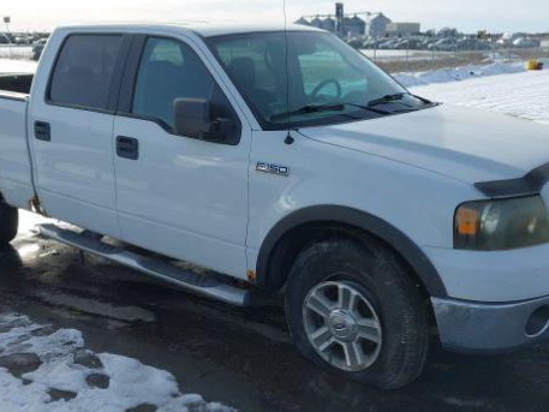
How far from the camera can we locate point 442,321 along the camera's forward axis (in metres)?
3.28

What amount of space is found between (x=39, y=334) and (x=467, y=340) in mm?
2825

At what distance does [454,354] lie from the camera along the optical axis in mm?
4171

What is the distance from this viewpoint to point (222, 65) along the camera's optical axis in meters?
4.10

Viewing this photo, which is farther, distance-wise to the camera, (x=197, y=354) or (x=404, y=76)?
(x=404, y=76)

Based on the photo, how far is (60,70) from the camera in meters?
5.15

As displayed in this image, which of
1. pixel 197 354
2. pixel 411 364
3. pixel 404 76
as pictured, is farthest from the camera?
pixel 404 76

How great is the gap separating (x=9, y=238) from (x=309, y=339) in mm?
3682

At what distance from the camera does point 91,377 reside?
3.87 m

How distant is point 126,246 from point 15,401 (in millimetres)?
2779

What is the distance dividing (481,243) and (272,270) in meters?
1.29

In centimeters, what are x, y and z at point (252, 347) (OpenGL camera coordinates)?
(-14, -92, -429)

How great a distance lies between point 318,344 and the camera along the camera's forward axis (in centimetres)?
386

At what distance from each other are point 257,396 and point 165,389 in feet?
1.74

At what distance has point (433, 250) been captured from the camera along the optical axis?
323 cm

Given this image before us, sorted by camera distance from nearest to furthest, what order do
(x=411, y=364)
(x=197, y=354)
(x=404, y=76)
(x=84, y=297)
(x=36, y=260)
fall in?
1. (x=411, y=364)
2. (x=197, y=354)
3. (x=84, y=297)
4. (x=36, y=260)
5. (x=404, y=76)

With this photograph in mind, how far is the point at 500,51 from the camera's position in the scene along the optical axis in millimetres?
48311

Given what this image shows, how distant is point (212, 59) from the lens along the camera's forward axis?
13.6 feet

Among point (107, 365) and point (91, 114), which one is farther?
point (91, 114)

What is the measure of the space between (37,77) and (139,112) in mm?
1299

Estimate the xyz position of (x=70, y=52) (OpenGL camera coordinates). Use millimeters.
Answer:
(-1572, 1182, -5129)

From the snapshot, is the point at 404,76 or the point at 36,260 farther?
the point at 404,76

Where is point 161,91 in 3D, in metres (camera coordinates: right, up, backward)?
(-0.75, 0.75, -4.41)
